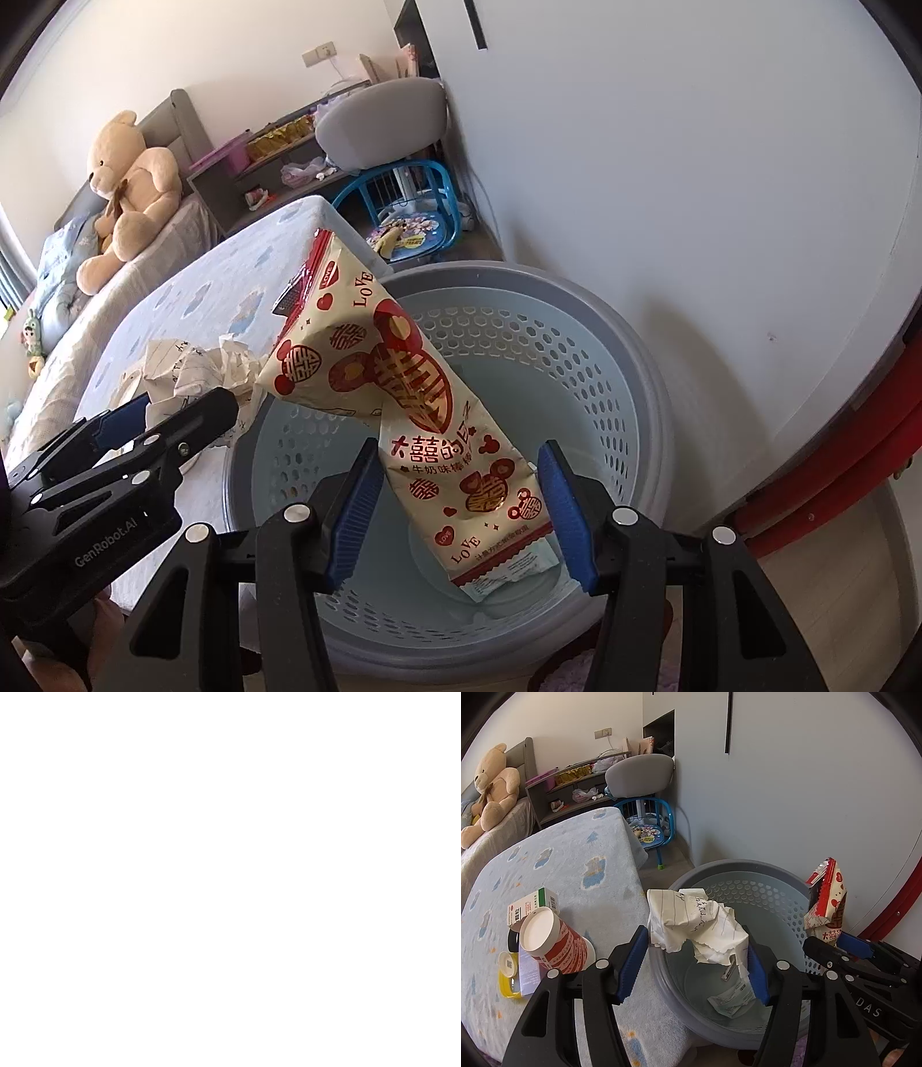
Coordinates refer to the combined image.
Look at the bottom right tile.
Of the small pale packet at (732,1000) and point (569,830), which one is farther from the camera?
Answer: point (569,830)
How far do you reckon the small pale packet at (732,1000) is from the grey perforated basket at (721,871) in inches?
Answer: approximately 10.9 in
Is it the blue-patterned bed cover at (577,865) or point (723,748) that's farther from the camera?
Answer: point (723,748)
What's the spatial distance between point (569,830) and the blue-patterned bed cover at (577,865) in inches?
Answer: approximately 8.5 in
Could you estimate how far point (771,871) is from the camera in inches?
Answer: approximately 10.7 in
